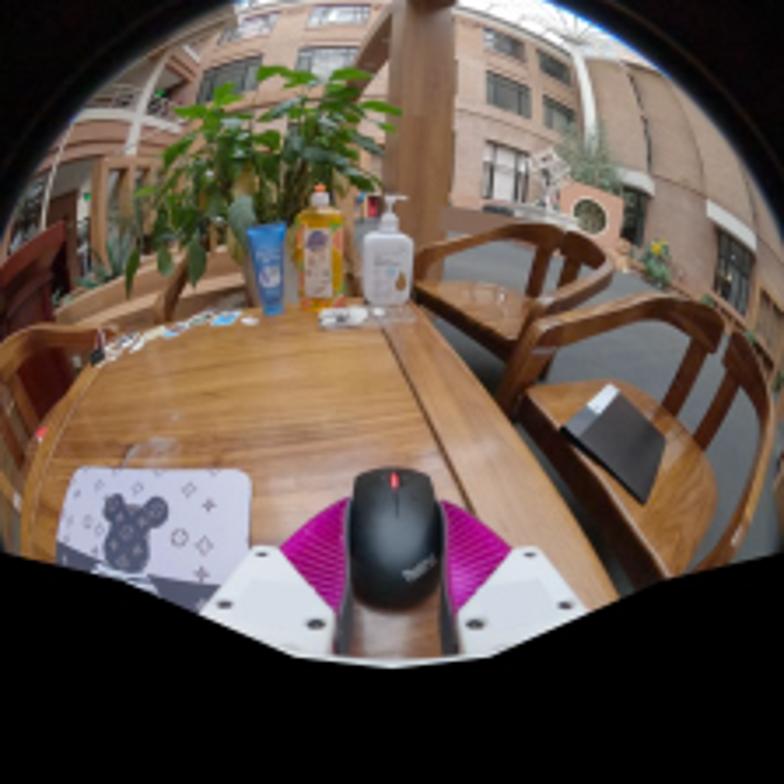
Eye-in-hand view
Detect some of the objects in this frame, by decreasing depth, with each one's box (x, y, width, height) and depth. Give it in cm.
wooden chair: [413, 224, 203, 136]; 97.2 cm
black notebook: [560, 385, 105, 119]; 51.6 cm
white pump bottle: [364, 196, 49, 112]; 48.1 cm
blue tube: [248, 220, 39, 95]; 43.2 cm
yellow dish soap bottle: [294, 186, 52, 126]; 43.1 cm

